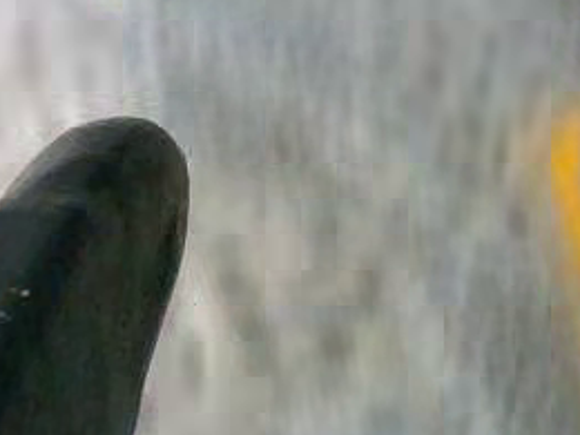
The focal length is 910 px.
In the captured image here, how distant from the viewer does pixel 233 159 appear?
221 mm

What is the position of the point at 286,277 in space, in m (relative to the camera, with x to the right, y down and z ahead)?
(0.000, 0.013, 0.206)

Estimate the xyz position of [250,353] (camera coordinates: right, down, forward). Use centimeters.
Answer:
(-0.7, 2.8, 19.4)

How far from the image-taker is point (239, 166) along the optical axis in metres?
0.22

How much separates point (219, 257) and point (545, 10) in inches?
5.78

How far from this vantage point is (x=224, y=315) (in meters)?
0.20

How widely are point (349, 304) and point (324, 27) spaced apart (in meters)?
0.09

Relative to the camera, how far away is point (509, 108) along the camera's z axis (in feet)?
0.83

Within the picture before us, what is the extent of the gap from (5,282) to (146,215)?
0.077 ft

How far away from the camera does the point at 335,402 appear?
19.1 cm

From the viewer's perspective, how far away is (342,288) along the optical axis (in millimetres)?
207

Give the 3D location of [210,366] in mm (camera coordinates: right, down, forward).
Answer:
(-15, 30, 191)

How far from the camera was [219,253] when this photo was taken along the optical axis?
0.675 ft

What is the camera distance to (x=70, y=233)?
0.253ft

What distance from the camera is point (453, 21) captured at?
0.27 m

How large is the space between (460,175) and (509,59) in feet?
0.17

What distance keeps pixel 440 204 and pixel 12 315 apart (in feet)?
0.55

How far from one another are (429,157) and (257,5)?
6.6 cm
